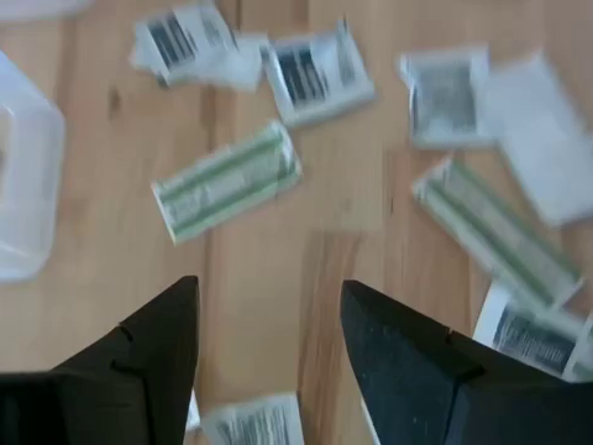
Which vertical rule-of-thirds line is the green-printed strip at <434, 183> farther from: left or right?

Left

If the packet at <318, 78> and the green-printed strip traded places in a tray, with the green-printed strip moving to where the packet at <318, 78> is, which way in the image would the green-printed strip move, right or left?

Left

Reading the photo as a north-up map, which of the packet at <318, 78> or the green-printed strip would you reach first when walking in from its southern edge?

The green-printed strip

